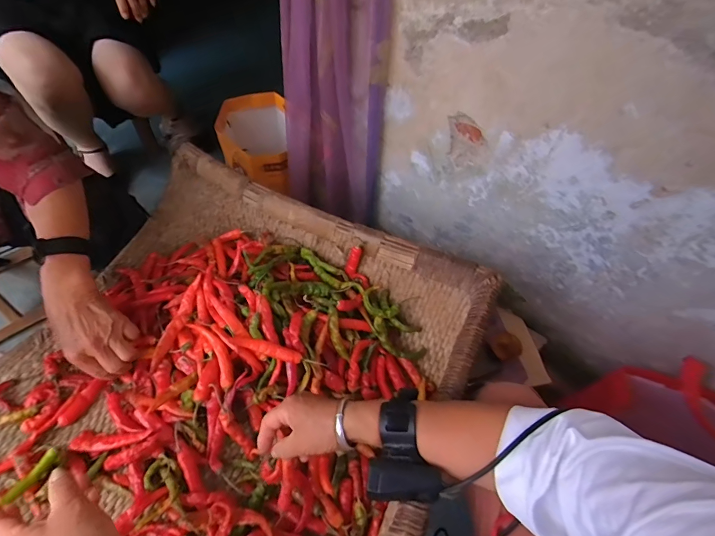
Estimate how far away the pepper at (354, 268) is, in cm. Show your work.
Edges: (356, 246), (364, 288)
Real span ~ 6.9 cm
Span in pixels = sqrt((364 - 356)**2 + (288 - 246)**2) = 43 px
Focal length ~ 370 px
Distance = focal length * real span / span in pixels = 370 * 6.9 / 43 = 59.4 cm
